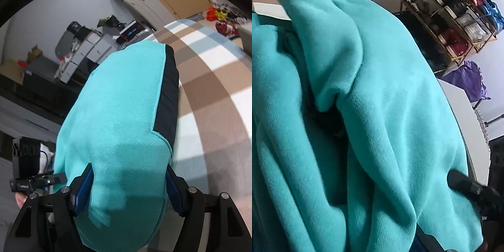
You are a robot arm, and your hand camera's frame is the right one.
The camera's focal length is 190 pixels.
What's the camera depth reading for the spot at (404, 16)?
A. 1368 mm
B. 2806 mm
A
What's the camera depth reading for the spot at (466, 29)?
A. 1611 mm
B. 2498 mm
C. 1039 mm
C
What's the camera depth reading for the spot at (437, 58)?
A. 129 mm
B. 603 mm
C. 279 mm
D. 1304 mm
D
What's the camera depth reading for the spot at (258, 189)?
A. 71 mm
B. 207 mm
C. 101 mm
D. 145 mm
A
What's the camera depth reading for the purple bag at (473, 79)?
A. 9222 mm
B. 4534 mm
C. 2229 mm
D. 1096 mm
D
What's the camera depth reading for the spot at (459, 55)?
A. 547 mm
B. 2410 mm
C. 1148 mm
C
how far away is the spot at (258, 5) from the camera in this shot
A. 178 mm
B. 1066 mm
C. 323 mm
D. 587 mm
A
